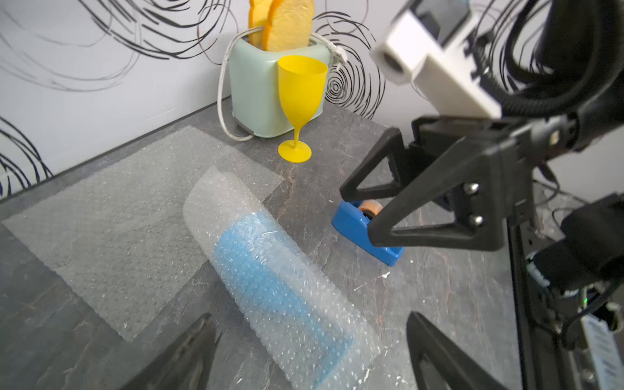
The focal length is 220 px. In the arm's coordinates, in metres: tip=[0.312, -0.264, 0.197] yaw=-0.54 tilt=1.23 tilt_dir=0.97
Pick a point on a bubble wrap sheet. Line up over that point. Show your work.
Bubble wrap sheet: pixel (321, 342)
Spot straight below the gripper: (284, 371)
Gap right in the picture ~ 0.031 m
Gap up in the picture ~ 0.017 m
Picture right, in the arm's axes = (cos(yaw), sin(yaw)) = (cos(-0.54), sin(-0.54)) = (0.858, -0.514)
Picture up, in the arm's axes = (-sin(yaw), cos(yaw)) = (0.514, 0.858)
Move = gap right * picture right + gap up * picture up = 0.031 * (0.858, -0.514) + 0.017 * (0.514, 0.858) = (0.035, -0.001) m
New position = tip + move = (0.312, -0.264) + (0.035, -0.001) = (0.347, -0.265) m
Length of the move = sqrt(0.035**2 + (-0.001)**2) = 0.035 m
Lined up to begin with (within 0.02 m)? 0.035 >= 0.02, so no
